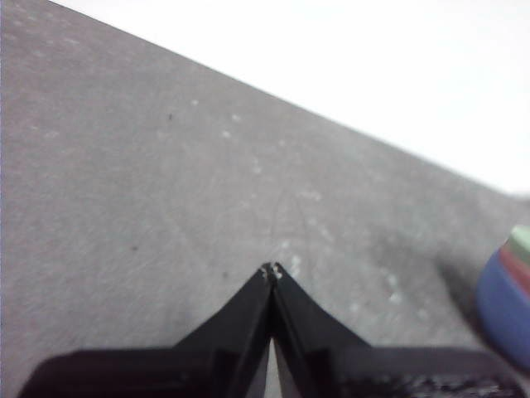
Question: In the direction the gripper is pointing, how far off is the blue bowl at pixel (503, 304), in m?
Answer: 0.203 metres

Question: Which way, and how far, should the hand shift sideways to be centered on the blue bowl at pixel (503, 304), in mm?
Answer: Right by 232 millimetres

